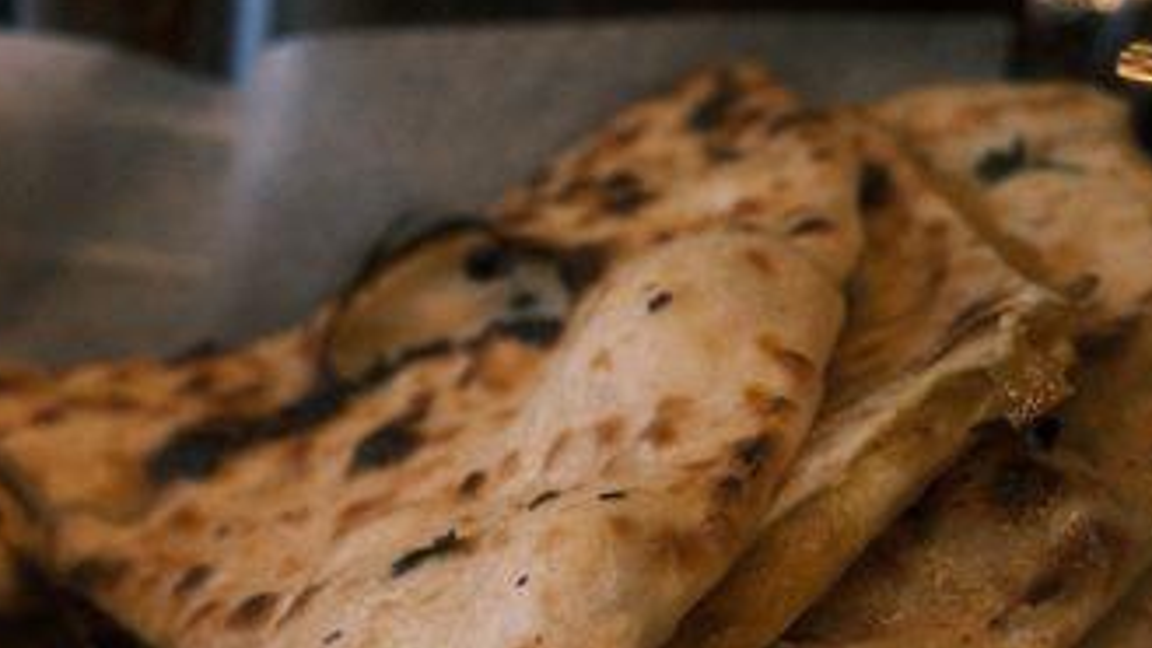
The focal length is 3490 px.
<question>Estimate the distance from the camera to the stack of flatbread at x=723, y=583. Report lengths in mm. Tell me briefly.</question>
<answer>It's 520 mm away.</answer>
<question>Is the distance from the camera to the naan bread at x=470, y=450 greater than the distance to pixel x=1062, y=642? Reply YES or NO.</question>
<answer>YES</answer>
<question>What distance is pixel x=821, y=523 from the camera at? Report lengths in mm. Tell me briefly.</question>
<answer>Roughly 517 mm.</answer>
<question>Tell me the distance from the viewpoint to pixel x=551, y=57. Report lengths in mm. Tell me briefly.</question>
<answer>Depth: 733 mm.</answer>
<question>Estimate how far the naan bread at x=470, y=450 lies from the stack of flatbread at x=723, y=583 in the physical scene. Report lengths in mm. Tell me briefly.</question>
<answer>Around 81 mm.</answer>
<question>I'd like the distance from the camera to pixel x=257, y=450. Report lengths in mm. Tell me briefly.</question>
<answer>Roughly 639 mm from the viewpoint.</answer>
